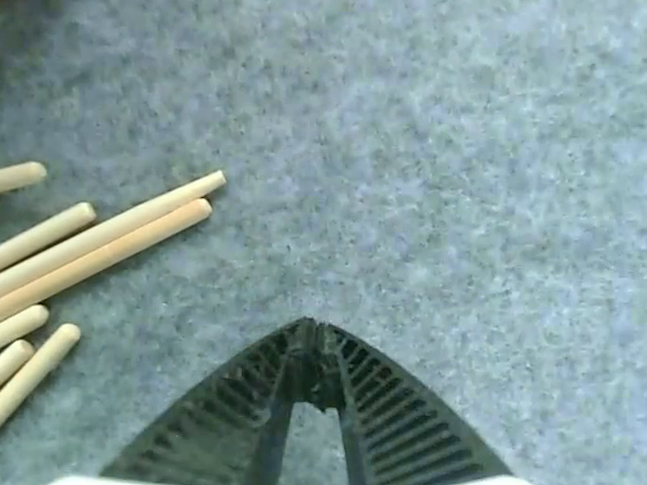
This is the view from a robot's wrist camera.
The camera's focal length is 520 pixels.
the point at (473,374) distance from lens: 13.5 centimeters
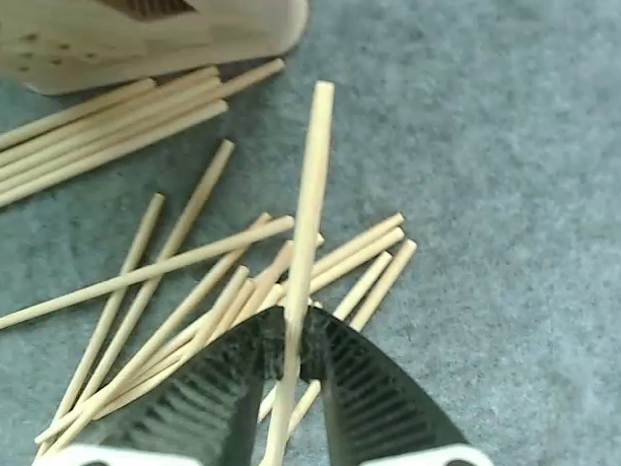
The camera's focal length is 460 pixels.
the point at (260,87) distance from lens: 20.9 centimeters
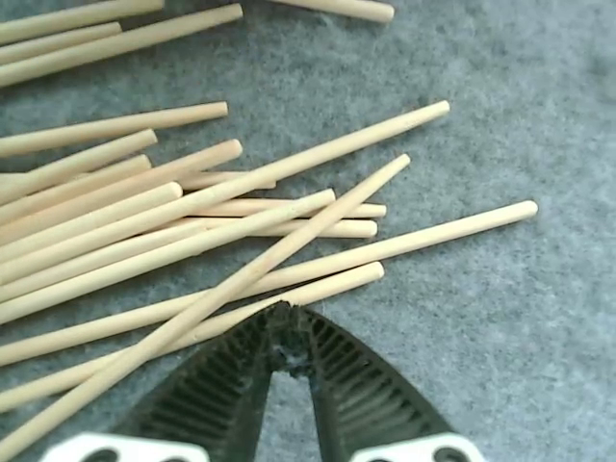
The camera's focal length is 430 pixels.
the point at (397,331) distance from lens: 14.1 centimeters
